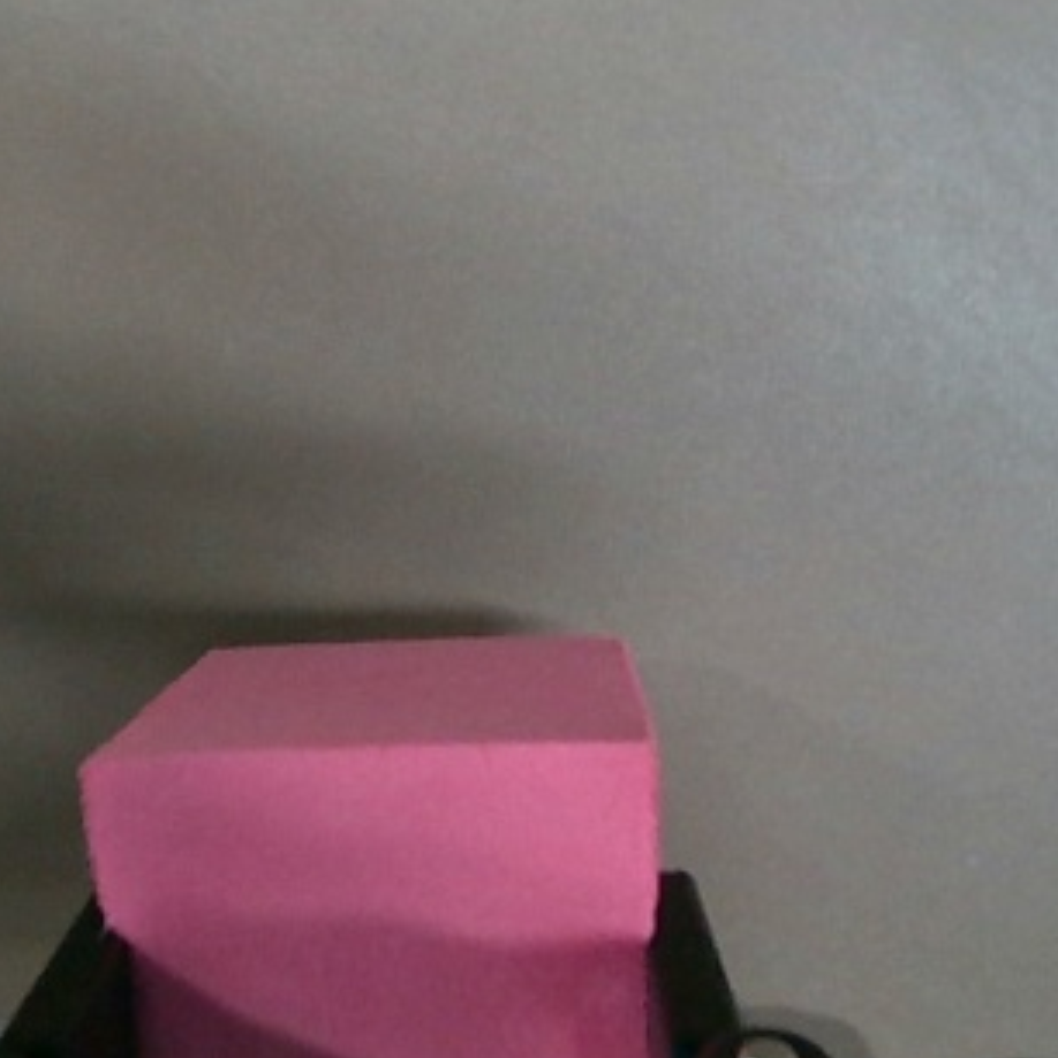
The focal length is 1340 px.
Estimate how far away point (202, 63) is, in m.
0.23
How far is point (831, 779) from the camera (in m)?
0.22
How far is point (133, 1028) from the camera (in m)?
0.14
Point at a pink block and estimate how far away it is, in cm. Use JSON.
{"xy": [382, 852], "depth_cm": 13.9}
